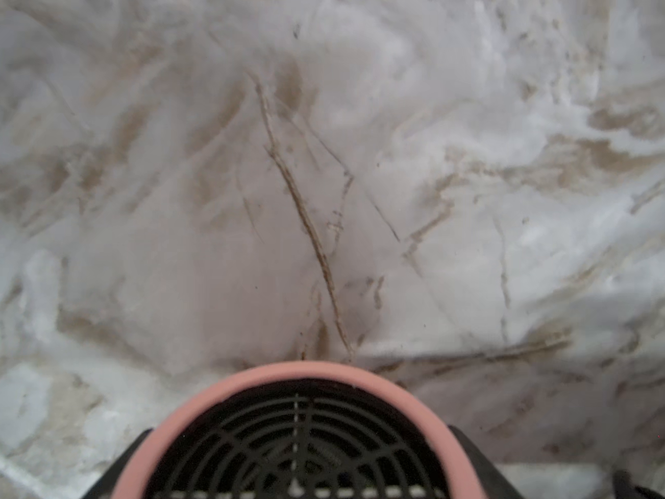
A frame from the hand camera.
**So how far away from us is the spot at x=195, y=65 in this picture?
A: 26mm B: 102mm C: 51mm D: 13mm**
B

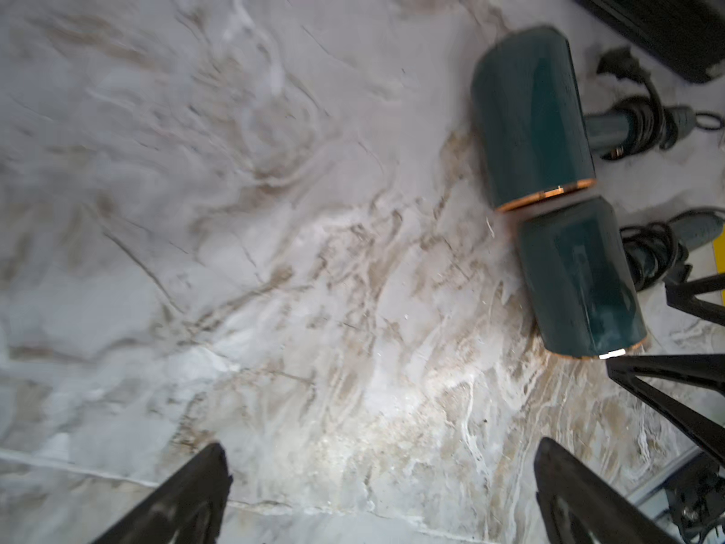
**So how far away from us is the spot at x=192, y=139 in this picture?
A: 118mm B: 226mm**
B

